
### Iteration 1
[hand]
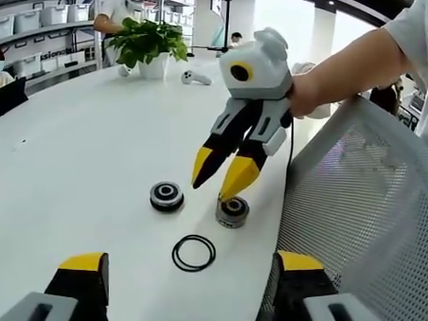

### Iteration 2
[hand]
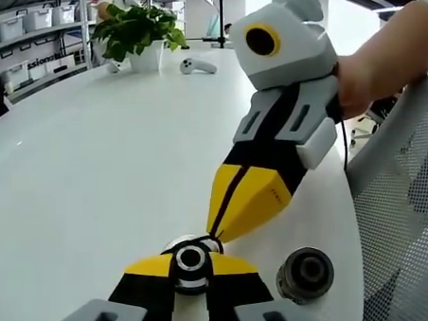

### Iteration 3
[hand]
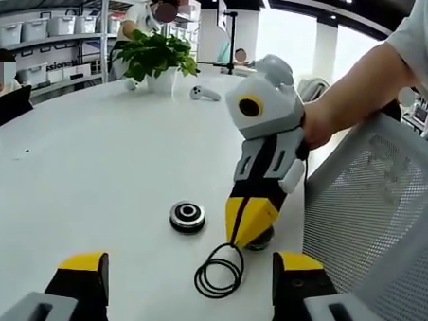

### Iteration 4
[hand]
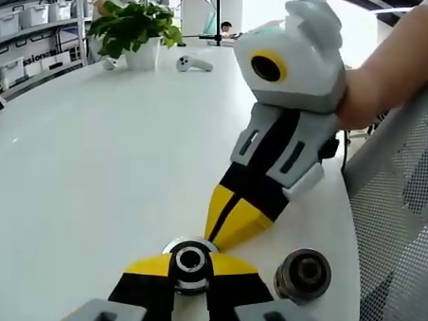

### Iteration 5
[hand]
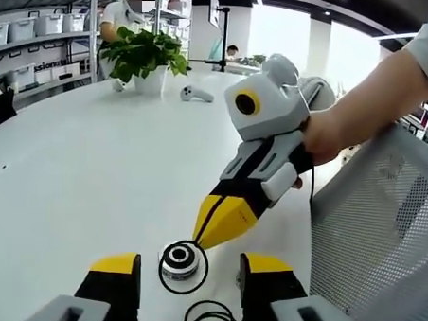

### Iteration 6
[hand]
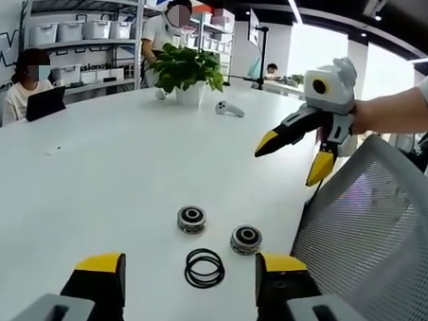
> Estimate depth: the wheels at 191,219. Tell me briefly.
About 269 mm from the camera.
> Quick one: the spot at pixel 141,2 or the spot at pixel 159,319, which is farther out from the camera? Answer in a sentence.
It would be the spot at pixel 141,2.
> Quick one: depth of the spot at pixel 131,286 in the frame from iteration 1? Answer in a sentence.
I'd estimate 159 mm.
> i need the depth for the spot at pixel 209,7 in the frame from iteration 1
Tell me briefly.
Looks like 4173 mm.
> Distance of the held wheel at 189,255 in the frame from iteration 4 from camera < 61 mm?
no
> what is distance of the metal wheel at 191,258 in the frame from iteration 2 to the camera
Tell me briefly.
Approximately 121 mm.
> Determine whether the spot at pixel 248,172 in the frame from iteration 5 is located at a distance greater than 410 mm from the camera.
no
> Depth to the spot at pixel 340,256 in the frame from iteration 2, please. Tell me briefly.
Looks like 137 mm.
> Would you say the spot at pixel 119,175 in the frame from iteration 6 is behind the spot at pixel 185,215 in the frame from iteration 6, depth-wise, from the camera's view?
yes
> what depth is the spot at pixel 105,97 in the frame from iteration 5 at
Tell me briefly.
About 738 mm from the camera.
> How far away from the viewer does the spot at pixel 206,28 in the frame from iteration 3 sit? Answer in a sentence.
The camera is 4569 mm from the spot at pixel 206,28 in the frame from iteration 3.
